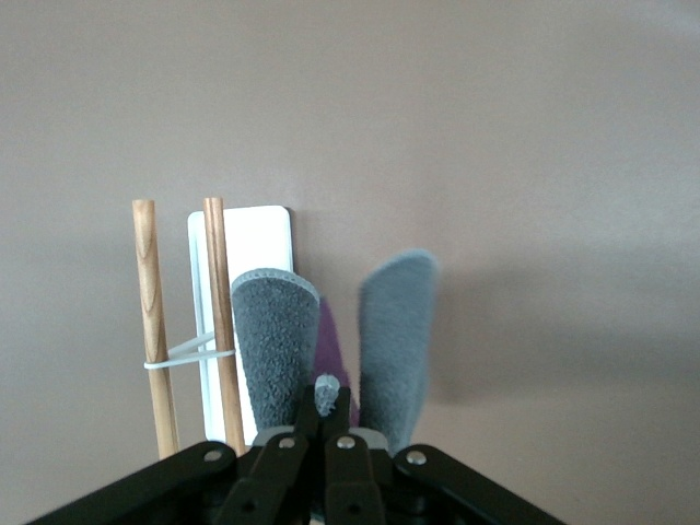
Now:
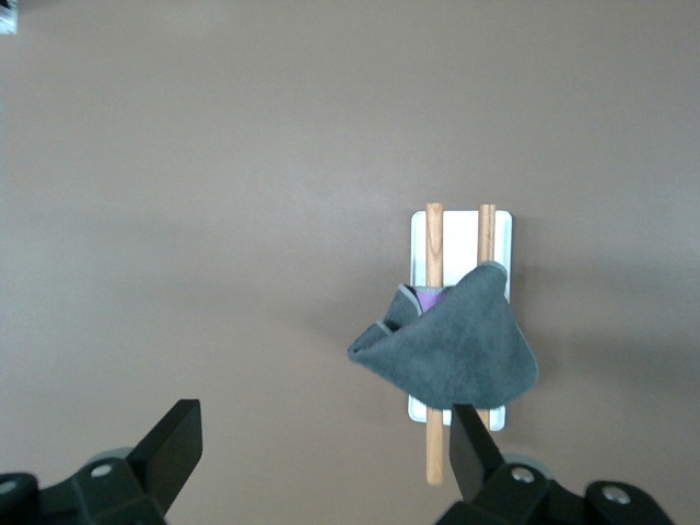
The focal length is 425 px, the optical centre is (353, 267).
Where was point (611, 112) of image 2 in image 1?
[378, 92]
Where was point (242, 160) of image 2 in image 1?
[10, 167]
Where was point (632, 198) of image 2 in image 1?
[407, 184]
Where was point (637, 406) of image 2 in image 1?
[433, 408]
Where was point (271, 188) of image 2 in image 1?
[45, 197]
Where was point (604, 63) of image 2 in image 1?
[365, 41]
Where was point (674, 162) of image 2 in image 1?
[442, 143]
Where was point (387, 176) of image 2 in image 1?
[162, 176]
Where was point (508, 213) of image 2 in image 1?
[282, 208]
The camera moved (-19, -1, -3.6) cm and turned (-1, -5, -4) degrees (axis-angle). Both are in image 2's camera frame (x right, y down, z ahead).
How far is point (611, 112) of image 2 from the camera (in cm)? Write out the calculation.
Same point in image 1: (378, 92)
Lens distortion: small
Without the rotation = (378, 92) rotated by (1, 5, 4) degrees = (428, 85)
Parallax in x = 428 - 611 = -183 px
Pixels from centre = 428 - 353 = 75 px
Depth = (focal length * move right - pixels from centre * move ahead) / parallax = (425 * (-19) - 75 * (-3.6)) / (-183) = (-8075 - (-270)) / (-183) = -7805 / (-183) = 42.7 cm
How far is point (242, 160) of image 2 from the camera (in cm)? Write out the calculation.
Same point in image 1: (10, 167)
Lens distortion: small
Without the rotation = (10, 167) rotated by (1, 5, 4) degrees = (73, 144)
Parallax in x = 73 - 242 = -169 px
Pixels from centre = 73 - 353 = -280 px
Depth = (focal length * move right - pixels from centre * move ahead) / parallax = (425 * (-19) - (-280) * (-3.6)) / (-169) = (-8075 - 1008) / (-169) = -9083 / (-169) = 53.7 cm
